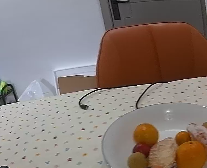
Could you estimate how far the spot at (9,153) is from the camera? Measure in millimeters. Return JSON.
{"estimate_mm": 339}
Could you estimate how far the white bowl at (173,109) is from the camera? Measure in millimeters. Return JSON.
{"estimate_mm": 340}
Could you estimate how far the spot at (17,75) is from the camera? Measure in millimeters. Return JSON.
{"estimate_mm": 1885}
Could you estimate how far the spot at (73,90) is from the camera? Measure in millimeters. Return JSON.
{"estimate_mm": 1796}
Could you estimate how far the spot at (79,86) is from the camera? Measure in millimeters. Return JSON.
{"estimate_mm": 1785}
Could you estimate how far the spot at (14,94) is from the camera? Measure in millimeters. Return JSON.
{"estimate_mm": 1928}
